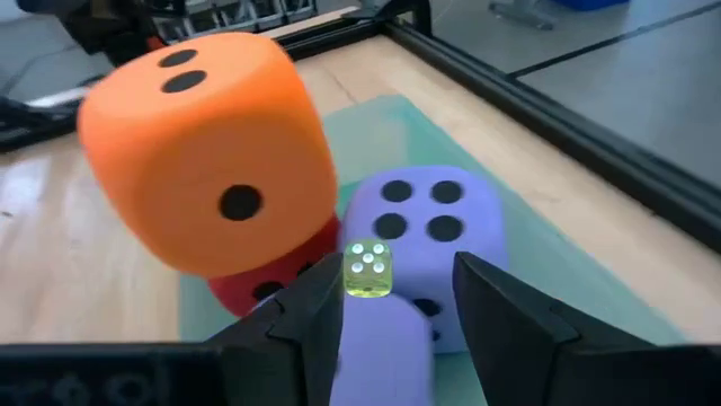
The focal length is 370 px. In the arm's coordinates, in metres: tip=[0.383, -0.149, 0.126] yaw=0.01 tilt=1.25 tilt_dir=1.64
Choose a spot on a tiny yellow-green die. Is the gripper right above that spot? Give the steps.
Tiny yellow-green die: at (368, 271)
Where the gripper would land: (409, 340)
Error right in the image ≈ -0.009 m
Error up in the image ≈ -0.003 m
Image right, in the arm's axes = (cos(yaw), sin(yaw)) = (cos(0.01), sin(0.01)) = (1.000, 0.010)
Image up, in the arm's axes = (-sin(yaw), cos(yaw)) = (-0.010, 1.000)
Move = error right · image right + error up · image up = -0.009 · (1.000, 0.010) + (-0.003) · (-0.010, 1.000) = (-0.009, -0.003) m
Goal = tip + move = (0.383, -0.149) + (-0.009, -0.003) = (0.374, -0.152) m
Distance to move = √((-0.009)² + (-0.003)²) = 0.009 m
Lined up (within 0.02 m)? 0.009 < 0.02, so yes
